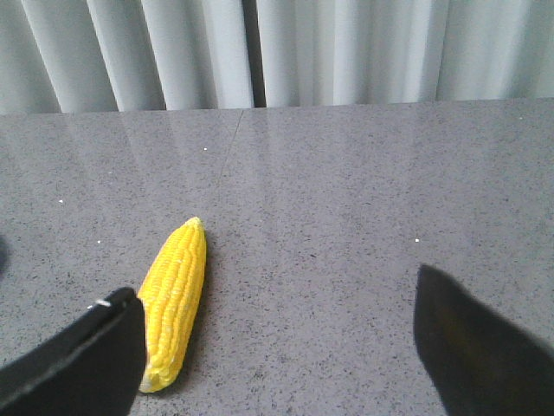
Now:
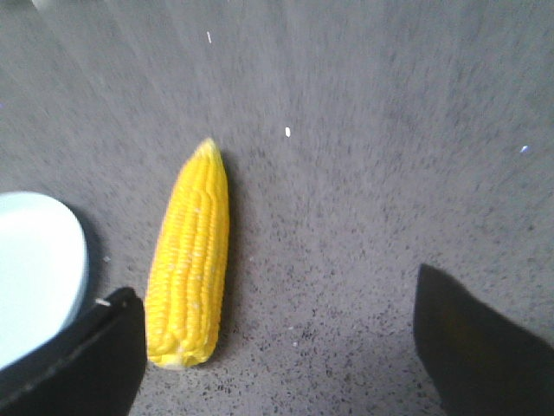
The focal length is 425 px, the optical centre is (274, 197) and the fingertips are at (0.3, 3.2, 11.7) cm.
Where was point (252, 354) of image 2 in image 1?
[208, 389]
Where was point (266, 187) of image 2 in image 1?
[237, 259]
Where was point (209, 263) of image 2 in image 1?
[184, 302]
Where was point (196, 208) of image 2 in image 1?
[179, 259]
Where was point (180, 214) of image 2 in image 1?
[165, 262]
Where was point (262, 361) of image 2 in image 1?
[217, 395]
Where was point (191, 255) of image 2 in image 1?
[170, 292]
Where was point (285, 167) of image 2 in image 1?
[255, 246]
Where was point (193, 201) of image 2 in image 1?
[177, 254]
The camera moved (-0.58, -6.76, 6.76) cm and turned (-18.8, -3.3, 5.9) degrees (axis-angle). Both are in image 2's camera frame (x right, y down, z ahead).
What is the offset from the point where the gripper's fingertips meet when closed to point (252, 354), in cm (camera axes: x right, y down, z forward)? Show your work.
Match in image 1: (208, 389)
Lens distortion: small
With the camera's turn undone = (208, 389) rotated by (18.8, 3.3, -5.9) degrees = (249, 241)
Disparity in y = 241 − 354 = -113 px
Pixels from centre = 241 − 197 = 44 px
Depth = (focal length × move down − pixels from centre × move ahead) / disparity = (425 × (-6.76) − 44 × 6.76) / (-113) = (-2873 − 297.44) / (-113) = -3170.44 / (-113) = 28.1 cm
Right of the camera = (x − centre x) × depth / focal length = (252 − 274) × 28.1 / 425 = -1.5 cm
Down from the camera = (y − centre y) × depth / focal length = (354 − 197) × 28.1 / 425 = 10.4 cm
Offset = (right, down, depth) − fingertips = (-1.5, 10.4, 28.1) − (0.3, 3.2, 11.7) = (-1.8, 7.2, 16.4) cm
Would the fingertips close on that exact spot? no
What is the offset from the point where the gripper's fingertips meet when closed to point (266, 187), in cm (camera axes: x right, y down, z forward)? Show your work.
Match in image 1: (237, 259)
Lens distortion: small
With the camera's turn undone = (237, 259) rotated by (18.8, 3.3, -5.9) degrees = (261, 121)
Disparity in y = 121 − 187 = -66 px
Pixels from centre = 121 − 197 = -76 px
Depth = (focal length × move down − pixels from centre × move ahead) / disparity = (425 × (-6.76) − (-76) × 6.76) / (-66) = (-2873 − (-513.76)) / (-66) = -2359.24 / (-66) = 35.7 cm
Right of the camera = (x − centre x) × depth / focal length = (266 − 274) × 35.7 / 425 = -0.7 cm
Down from the camera = (y − centre y) × depth / focal length = (187 − 197) × 35.7 / 425 = -0.8 cm
Offset = (right, down, depth) − fingertips = (-0.7, -0.8, 35.7) − (0.3, 3.2, 11.7) = (-1.0, -4.0, 24.0) cm
Would the fingertips close on that exact spot? no
